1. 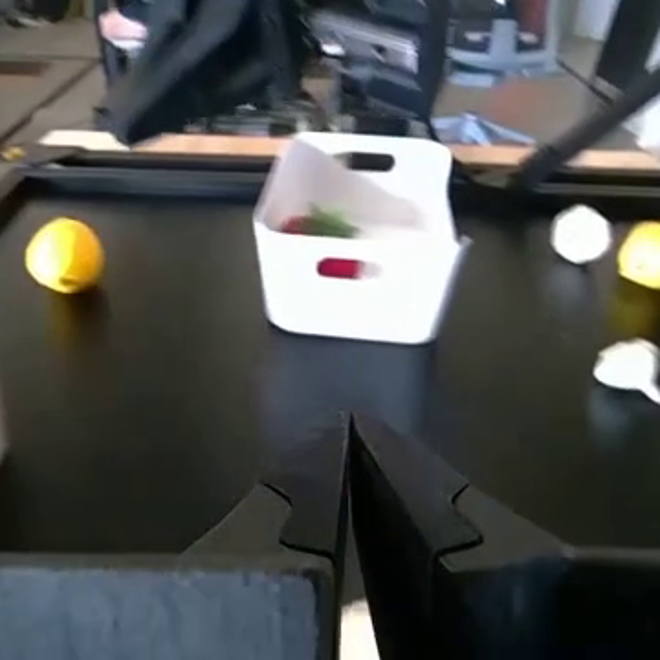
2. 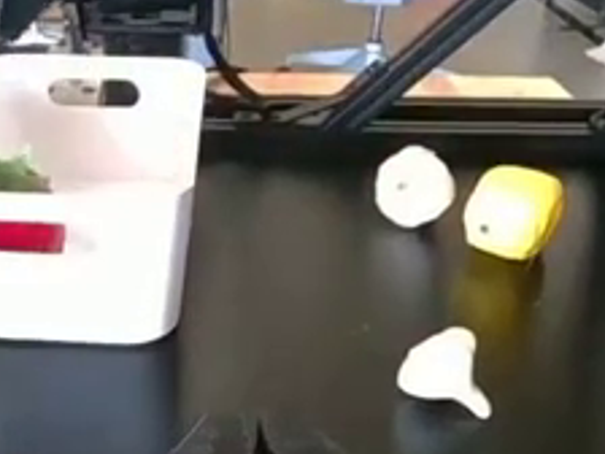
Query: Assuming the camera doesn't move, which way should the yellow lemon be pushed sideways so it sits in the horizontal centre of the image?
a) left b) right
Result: a)
